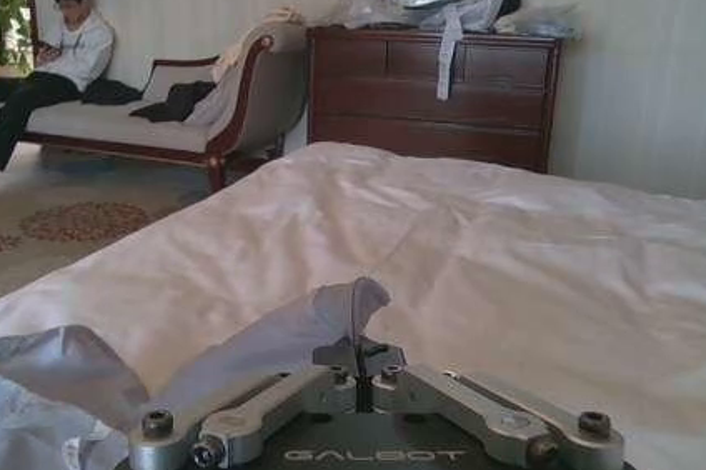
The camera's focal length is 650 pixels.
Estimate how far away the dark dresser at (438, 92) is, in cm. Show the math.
Actual size ~ 113.7 cm
Edge pixels: (311, 77), (553, 106)
Size in pixels = sqrt((553 - 311)**2 + (106 - 77)**2) = 244 px
Distance from the camera = focal length * actual size / size in pixels = 650 * 113.7 / 244 = 302.9 cm
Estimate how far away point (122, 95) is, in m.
4.001
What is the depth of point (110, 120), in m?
3.461
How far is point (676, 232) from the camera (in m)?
1.186
